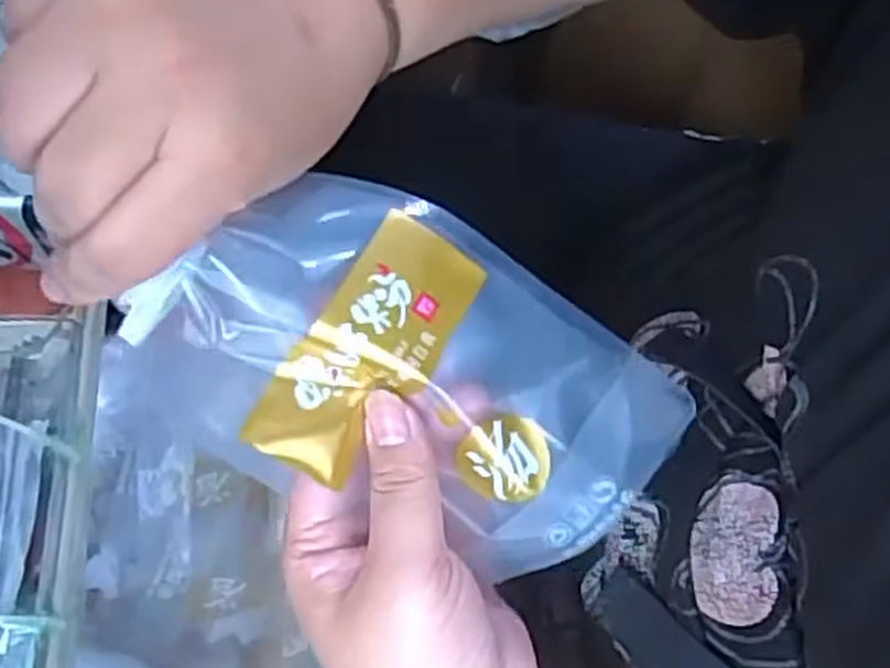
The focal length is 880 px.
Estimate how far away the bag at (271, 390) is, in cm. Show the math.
Edges: (180, 257), (638, 493)
True span ≈ 17.8 cm
Apparent span = √((638 - 180)² + (493 - 257)²) = 515 px
Distance from the camera = focal length · true span / apparent span = 880 · 17.8 / 515 = 30.4 cm
